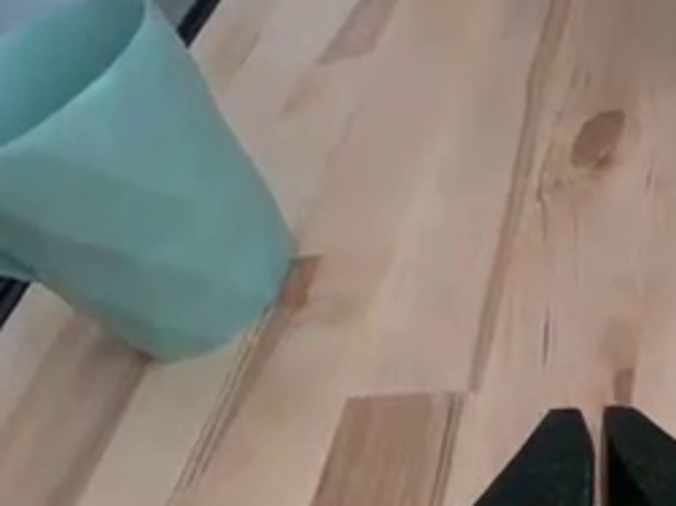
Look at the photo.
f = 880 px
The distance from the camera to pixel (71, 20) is 12.3 inches.
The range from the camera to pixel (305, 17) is 18.5 inches.
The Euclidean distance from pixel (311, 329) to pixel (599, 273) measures 3.9 inches.
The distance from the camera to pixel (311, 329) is 11.7 inches.
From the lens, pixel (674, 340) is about 8.7 inches away.
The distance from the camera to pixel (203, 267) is 11.6 inches.
